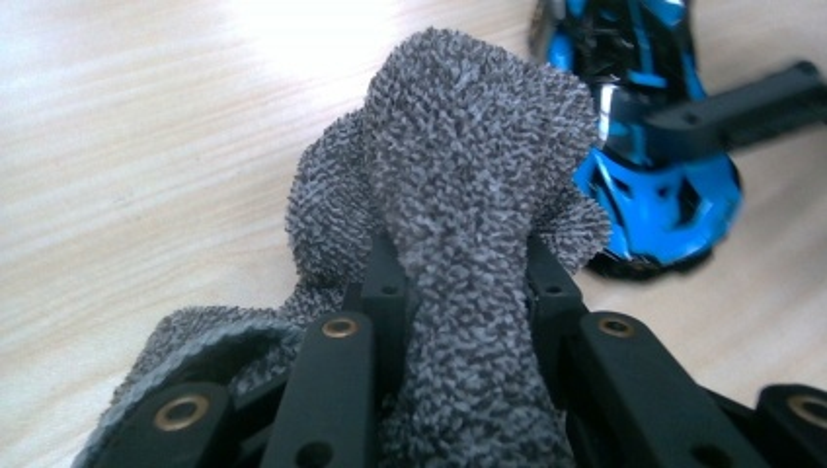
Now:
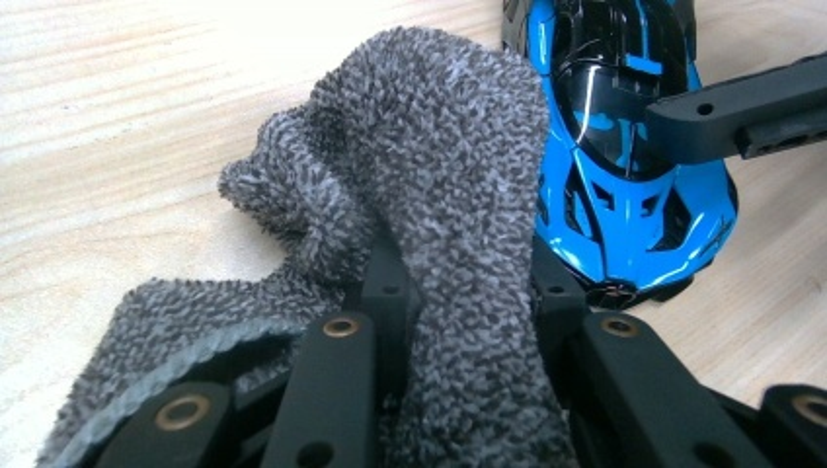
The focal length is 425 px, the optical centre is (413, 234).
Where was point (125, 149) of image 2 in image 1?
[241, 186]
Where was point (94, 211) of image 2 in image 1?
[223, 233]
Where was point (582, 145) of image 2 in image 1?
[603, 149]
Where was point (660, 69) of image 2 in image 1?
[665, 83]
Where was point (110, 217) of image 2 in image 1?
[235, 237]
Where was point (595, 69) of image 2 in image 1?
[612, 88]
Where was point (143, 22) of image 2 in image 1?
[246, 90]
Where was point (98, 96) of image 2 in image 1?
[219, 148]
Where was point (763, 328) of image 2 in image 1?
[790, 306]
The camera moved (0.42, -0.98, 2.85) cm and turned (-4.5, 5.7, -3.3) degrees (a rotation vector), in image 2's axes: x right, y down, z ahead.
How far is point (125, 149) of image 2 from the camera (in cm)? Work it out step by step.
Same point in image 1: (241, 186)
Lens distortion: small
Without the rotation = (241, 186) rotated by (4.5, -5.7, 3.3) degrees = (191, 137)
Parallax in x = 191 - 125 = 66 px
Pixels from centre = 191 - 413 = -222 px
Depth = (focal length × move right - pixels from centre × move ahead) / parallax = (425 × 0.42 - (-222) × 2.85) / 66 = (178.5 - (-632.7)) / 66 = 811.2 / 66 = 12.3 cm
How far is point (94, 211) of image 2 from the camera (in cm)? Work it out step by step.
Same point in image 1: (223, 233)
Lens distortion: small
Without the rotation = (223, 233) rotated by (4.5, -5.7, 3.3) degrees = (170, 186)
Parallax in x = 170 - 94 = 76 px
Pixels from centre = 170 - 413 = -243 px
Depth = (focal length × move right - pixels from centre × move ahead) / parallax = (425 × 0.42 - (-243) × 2.85) / 76 = (178.5 - (-692.55)) / 76 = 871.05 / 76 = 11.5 cm
